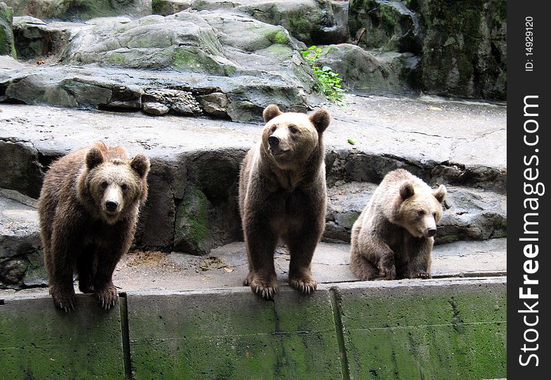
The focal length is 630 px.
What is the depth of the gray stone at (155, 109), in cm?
864.8
